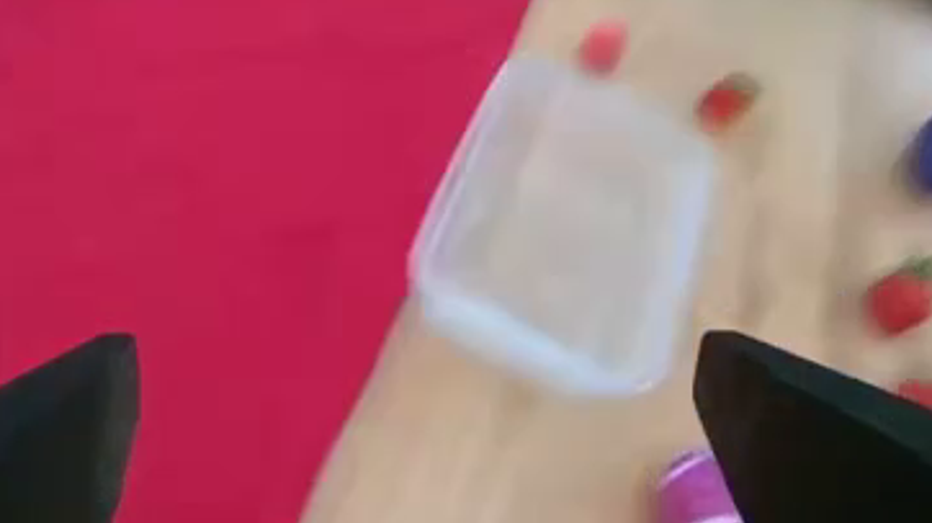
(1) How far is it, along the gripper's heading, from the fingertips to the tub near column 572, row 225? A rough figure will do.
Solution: 0.34 meters
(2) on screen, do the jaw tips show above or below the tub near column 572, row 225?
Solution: Below
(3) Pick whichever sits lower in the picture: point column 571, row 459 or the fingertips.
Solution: Point column 571, row 459
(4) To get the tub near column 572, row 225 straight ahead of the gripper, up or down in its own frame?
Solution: Down
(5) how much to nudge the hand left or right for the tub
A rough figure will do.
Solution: Right: 0.11 meters
